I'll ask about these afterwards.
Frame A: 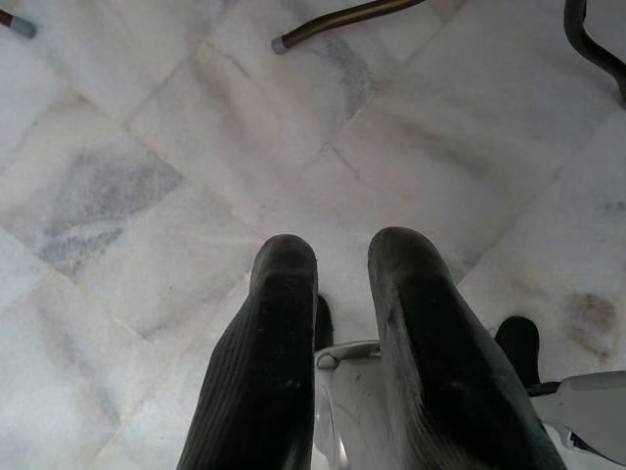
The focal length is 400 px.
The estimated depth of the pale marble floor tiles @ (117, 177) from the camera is 642 mm.
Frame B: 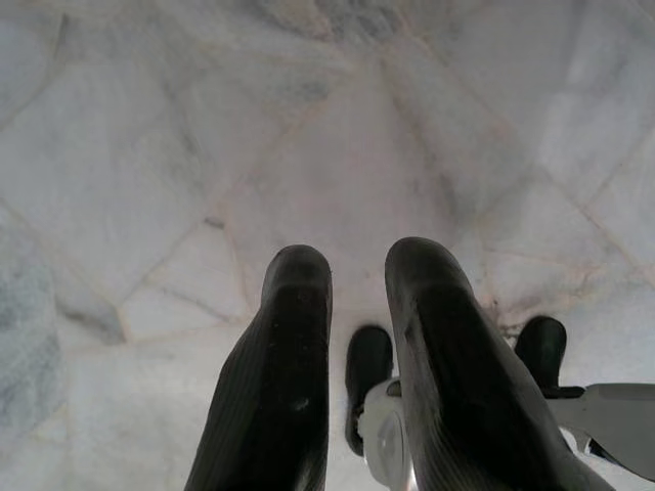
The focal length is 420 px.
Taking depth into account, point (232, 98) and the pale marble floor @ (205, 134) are 69 mm apart.
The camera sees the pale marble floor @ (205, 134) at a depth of 633 mm.
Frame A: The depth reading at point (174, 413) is 620 mm.
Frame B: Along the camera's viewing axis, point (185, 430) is 635 mm out.
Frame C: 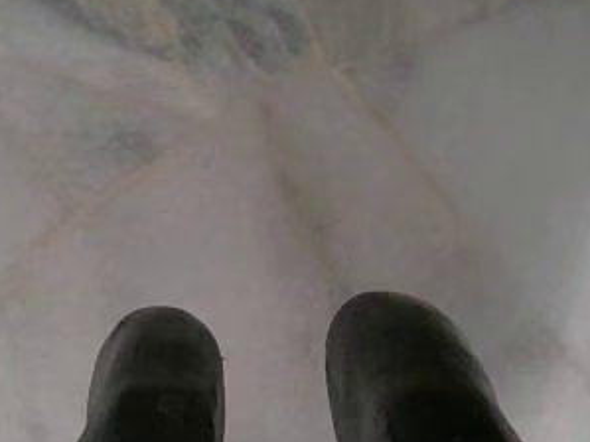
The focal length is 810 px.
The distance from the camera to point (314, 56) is 689 mm.
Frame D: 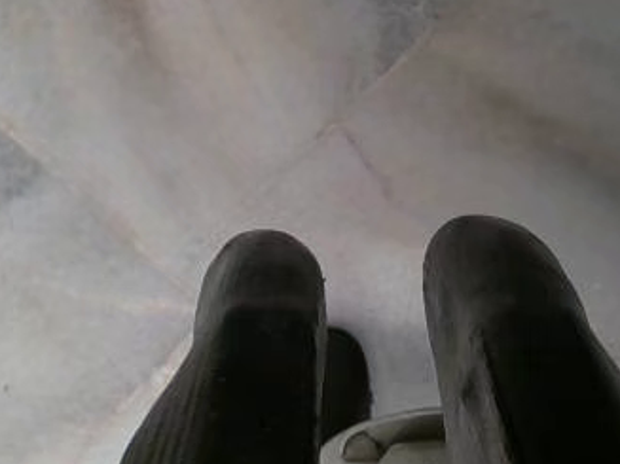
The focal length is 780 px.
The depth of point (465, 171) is 637 mm.
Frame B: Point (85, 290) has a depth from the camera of 629 mm.
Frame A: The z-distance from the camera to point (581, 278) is 646 mm.
